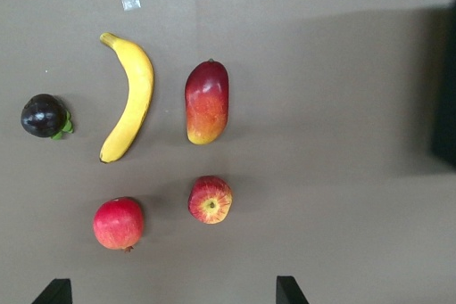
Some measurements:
<question>Reading the photo as a north-up map, which of the long yellow banana or the evenly red round fruit located at (119, 219) would you reach first when walking in from its southern edge?</question>
<answer>the evenly red round fruit</answer>
<question>With only rightward moves allowed in the camera's view, which of the evenly red round fruit located at (119, 219) or the apple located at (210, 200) should be moved to close the gap between them?</question>
<answer>the evenly red round fruit</answer>
<question>Suppose the image is rotated so its left edge becomes the top edge. Would the long yellow banana be above or below the apple?</question>
<answer>above</answer>
<question>If the screen darkens row by row starting at the top, which of the long yellow banana or the evenly red round fruit located at (119, 219) goes dark first?</question>
<answer>the long yellow banana</answer>
